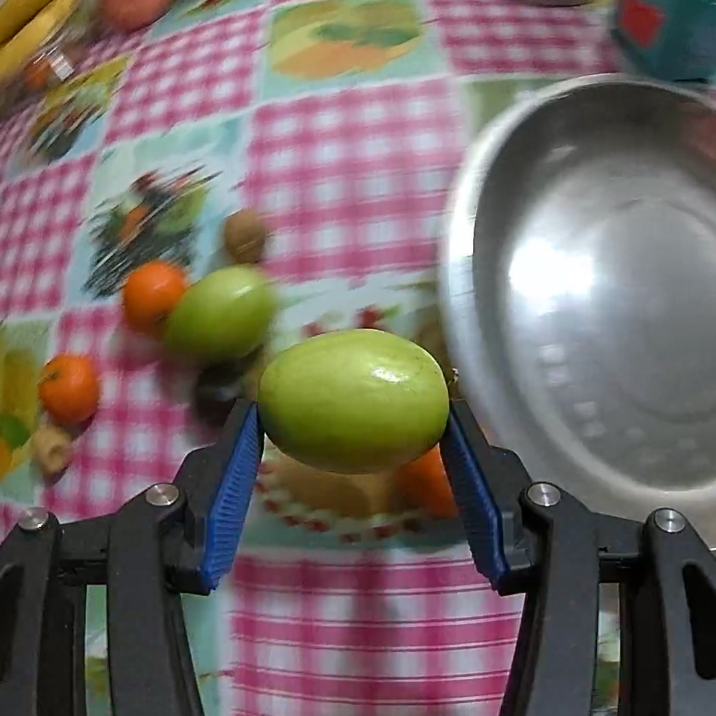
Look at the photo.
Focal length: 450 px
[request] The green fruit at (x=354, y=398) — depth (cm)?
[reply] 10.4
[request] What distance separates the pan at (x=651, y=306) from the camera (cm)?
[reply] 17.4
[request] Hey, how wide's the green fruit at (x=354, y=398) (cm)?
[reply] 4.9
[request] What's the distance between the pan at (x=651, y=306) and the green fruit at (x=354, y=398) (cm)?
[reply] 15.9
